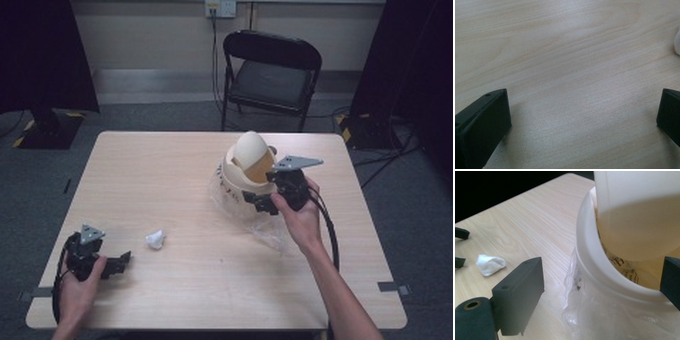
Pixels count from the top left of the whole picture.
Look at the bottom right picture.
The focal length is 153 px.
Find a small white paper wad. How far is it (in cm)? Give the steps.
Location: (490, 265)
Edge pixels: (486, 254), (496, 272)
Span in pixels = √((496 − 486)² + (272 − 254)²) = 21 px
True span ≈ 3.6 cm
Distance = focal length × true span ÷ span in pixels = 153 × 3.6 ÷ 21 = 26.2 cm
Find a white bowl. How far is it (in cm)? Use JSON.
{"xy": [608, 273], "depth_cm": 10.6}
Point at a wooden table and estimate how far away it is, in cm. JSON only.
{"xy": [531, 227], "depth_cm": 38.6}
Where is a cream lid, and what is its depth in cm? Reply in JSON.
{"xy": [664, 210], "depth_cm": 10.4}
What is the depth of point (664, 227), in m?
0.115
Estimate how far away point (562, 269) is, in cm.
29.0
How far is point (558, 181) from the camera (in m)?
0.556
